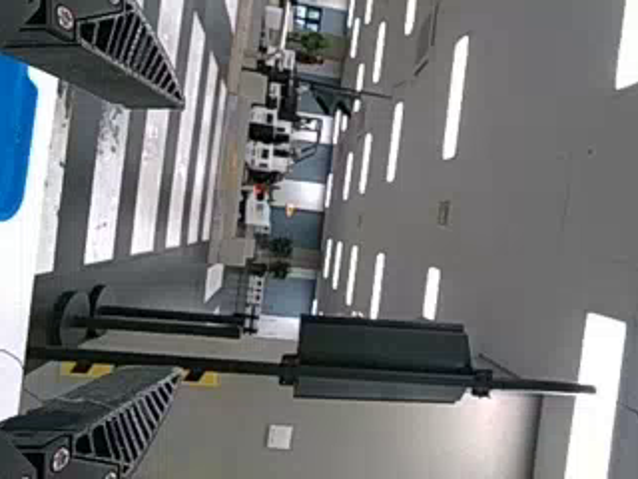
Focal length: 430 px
| camera-nearest of pixel <423, 382> and pixel <363, 154> | Pixel <423, 382> |
| pixel <379, 396> depth value | 1.71 m |
| sensor-to-pixel <14, 108> distance | 0.36 m |
| viewer distance to pixel <527, 28> | 3.08 m |
| viewer distance to pixel <206, 268> | 6.04 m |
